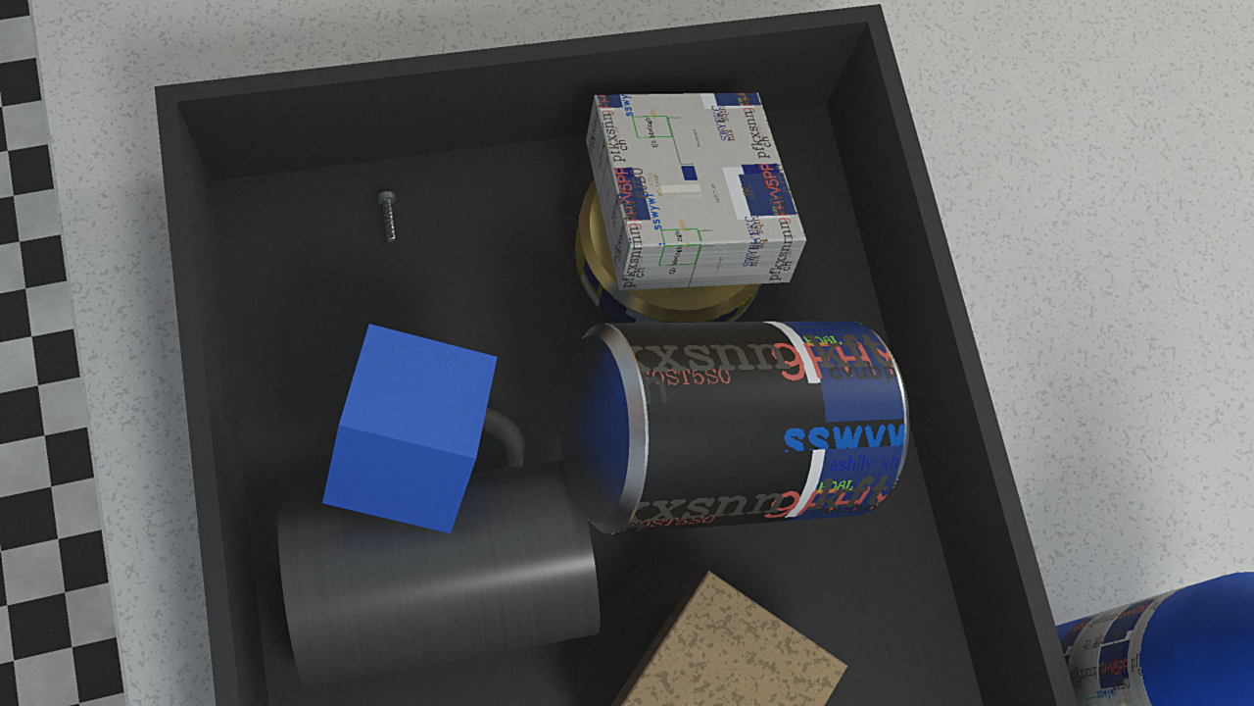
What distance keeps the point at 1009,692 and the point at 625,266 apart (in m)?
0.225

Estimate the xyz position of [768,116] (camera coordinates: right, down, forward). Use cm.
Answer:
(6.6, -11.1, 63.5)

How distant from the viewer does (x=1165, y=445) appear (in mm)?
607

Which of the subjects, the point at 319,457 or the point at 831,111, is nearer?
the point at 319,457

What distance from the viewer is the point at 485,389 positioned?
1.564ft

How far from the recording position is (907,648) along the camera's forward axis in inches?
22.18

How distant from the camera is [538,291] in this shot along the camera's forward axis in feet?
1.954

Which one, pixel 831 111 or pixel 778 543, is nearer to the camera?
pixel 778 543

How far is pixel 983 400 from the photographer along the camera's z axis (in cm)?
52.4

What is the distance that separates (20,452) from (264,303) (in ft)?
2.867

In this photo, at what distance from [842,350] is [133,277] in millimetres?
306

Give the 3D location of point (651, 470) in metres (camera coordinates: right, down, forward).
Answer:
(0.008, 0.039, 0.446)

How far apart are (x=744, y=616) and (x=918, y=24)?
327 mm

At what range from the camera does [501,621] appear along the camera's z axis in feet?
1.617

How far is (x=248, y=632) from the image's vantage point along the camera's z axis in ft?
1.657

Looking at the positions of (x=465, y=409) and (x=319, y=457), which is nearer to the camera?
(x=465, y=409)

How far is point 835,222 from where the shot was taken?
621 mm
